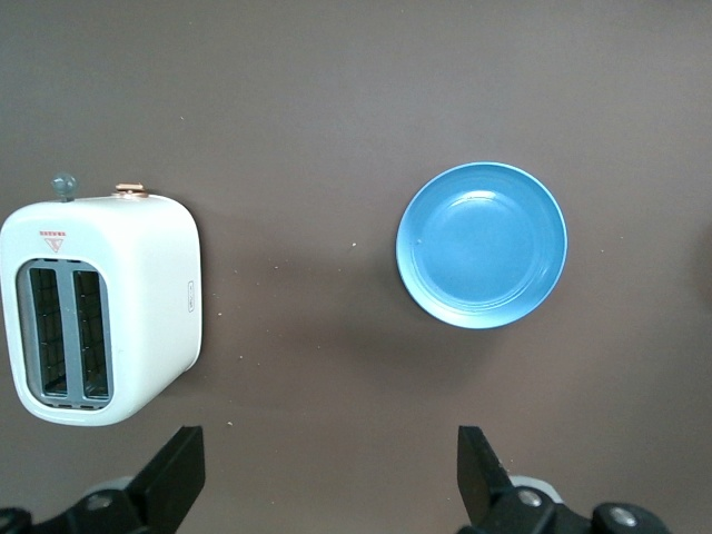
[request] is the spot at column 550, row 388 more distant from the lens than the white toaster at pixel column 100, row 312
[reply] Yes.
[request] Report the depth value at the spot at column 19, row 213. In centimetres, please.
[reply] 38.7 cm.
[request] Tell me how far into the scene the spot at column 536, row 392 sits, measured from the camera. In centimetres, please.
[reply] 56.4 cm, roughly.
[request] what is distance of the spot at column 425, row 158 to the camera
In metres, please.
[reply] The camera is 0.514 m from the spot at column 425, row 158.
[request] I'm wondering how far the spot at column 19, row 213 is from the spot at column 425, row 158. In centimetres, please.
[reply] Best guess: 41.5 cm.
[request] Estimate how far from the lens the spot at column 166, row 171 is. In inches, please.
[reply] The camera is 21.0 in from the spot at column 166, row 171.
